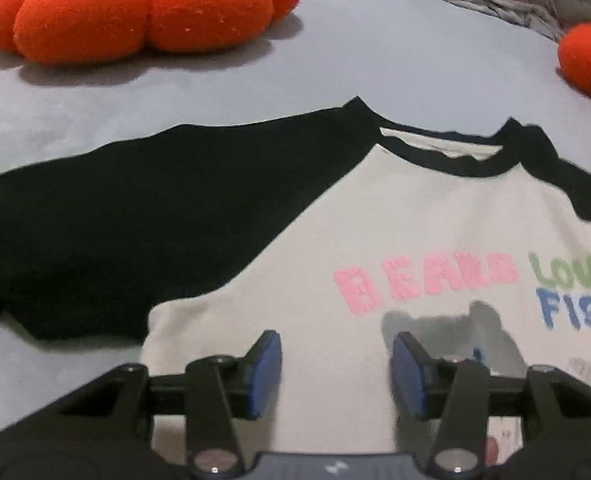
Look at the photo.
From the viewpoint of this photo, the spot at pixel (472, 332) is 185mm away.
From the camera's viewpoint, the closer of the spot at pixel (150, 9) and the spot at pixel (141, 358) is the spot at pixel (141, 358).
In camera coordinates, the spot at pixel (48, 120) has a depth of 265mm.
